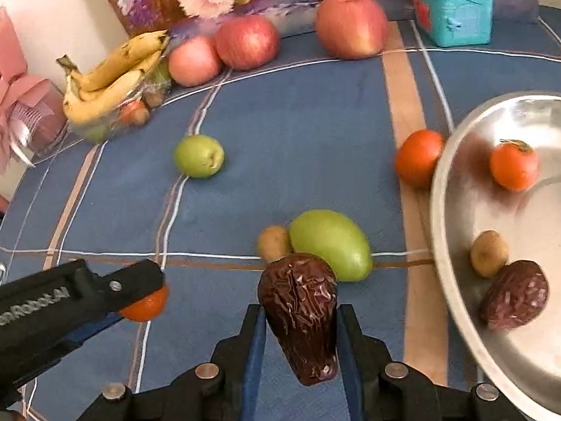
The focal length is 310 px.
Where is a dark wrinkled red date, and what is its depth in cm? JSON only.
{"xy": [301, 311], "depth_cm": 11.2}
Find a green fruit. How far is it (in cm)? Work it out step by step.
Location: (333, 244)
Edge pixels: (297, 217), (373, 269)
Span in the image = sqrt((373 - 297)^2 + (269 - 217)^2) = 92 px
Real span: about 5.3 cm
Distance from the camera = focal length * real span / span in the image = 310 * 5.3 / 92 = 17.9 cm
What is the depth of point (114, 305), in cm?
11.3
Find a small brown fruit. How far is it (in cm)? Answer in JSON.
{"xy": [275, 242], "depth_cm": 18.8}
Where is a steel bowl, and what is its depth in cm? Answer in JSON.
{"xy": [458, 151], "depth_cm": 16.4}
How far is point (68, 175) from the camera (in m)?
0.387
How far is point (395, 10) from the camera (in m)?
0.286
